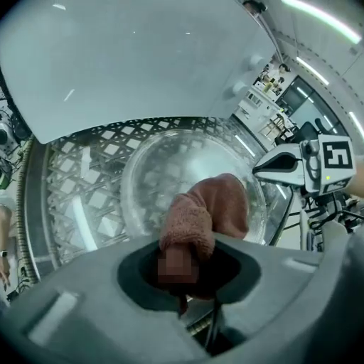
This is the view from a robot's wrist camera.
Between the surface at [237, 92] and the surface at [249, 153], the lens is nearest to the surface at [237, 92].
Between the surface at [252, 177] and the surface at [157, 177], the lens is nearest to the surface at [157, 177].
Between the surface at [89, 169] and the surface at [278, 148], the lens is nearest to the surface at [89, 169].
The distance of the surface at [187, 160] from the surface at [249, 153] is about 215 millimeters.
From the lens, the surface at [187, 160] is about 199 millimeters away.
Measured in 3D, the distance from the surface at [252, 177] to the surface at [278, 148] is 87 millimeters.
